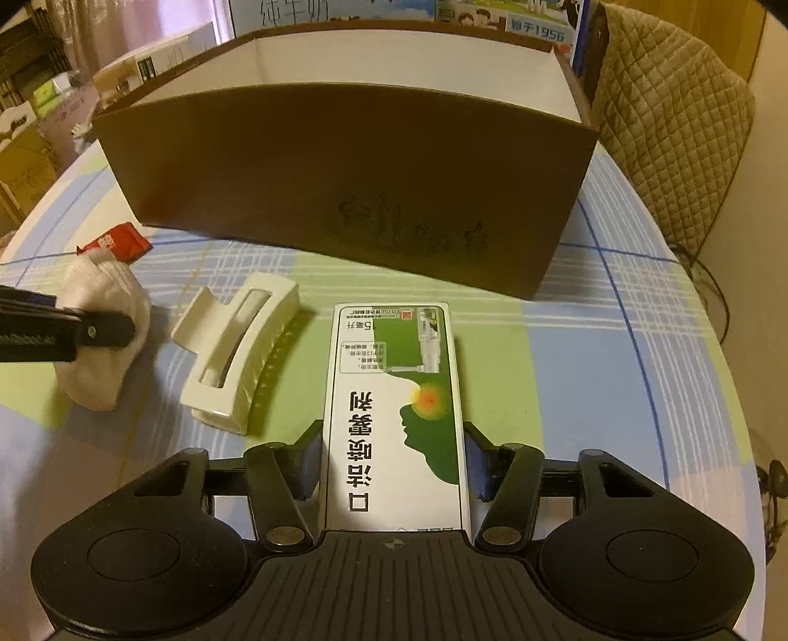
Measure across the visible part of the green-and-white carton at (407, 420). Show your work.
Real size ≈ 4.8 cm
Edges: (324, 420), (462, 420)
Size in pixels = 462 - 324 = 138 px
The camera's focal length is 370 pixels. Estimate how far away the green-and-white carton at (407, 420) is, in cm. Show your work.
Depth = focal length × real size / size in pixels = 370 × 4.8 / 138 = 12.9 cm
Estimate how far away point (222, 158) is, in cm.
18.5
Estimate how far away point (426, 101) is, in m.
0.131
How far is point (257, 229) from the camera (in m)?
0.233
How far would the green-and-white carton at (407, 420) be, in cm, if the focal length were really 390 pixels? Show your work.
Depth = focal length × real size / size in pixels = 390 × 4.8 / 138 = 13.6 cm
